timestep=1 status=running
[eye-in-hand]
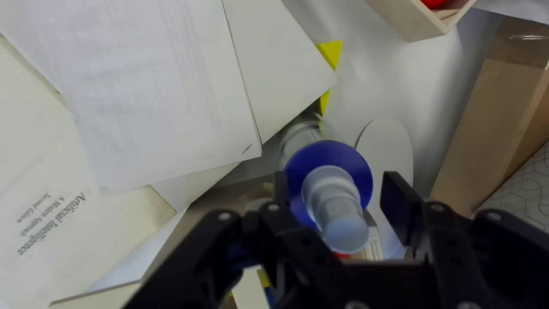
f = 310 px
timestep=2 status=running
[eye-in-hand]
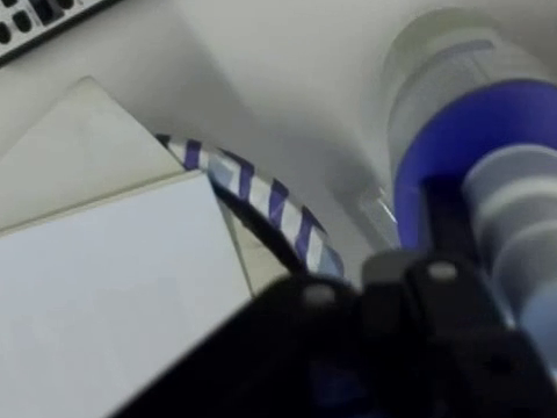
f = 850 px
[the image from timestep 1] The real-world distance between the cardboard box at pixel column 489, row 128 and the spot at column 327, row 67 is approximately 14.9 cm.
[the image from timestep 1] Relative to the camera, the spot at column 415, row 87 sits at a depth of 30.6 cm.
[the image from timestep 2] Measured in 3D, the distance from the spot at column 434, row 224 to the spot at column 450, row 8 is 16.7 cm.
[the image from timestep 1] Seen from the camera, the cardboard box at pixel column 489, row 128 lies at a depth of 27.1 cm.
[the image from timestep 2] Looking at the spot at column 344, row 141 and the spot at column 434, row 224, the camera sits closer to the spot at column 434, row 224.
